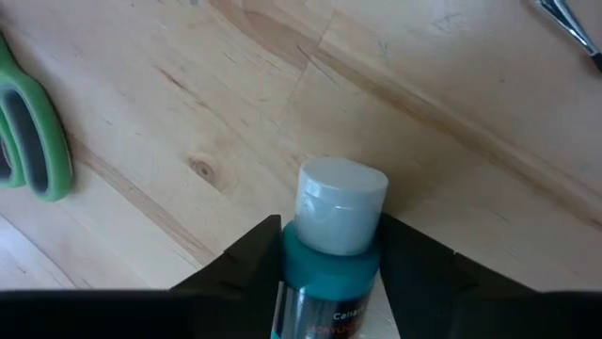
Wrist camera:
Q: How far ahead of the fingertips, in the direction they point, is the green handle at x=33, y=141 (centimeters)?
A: Roughly 6.9 centimeters.
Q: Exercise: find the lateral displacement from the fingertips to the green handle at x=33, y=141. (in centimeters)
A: 16.4 centimeters left, roughly.
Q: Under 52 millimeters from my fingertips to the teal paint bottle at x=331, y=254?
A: Yes.
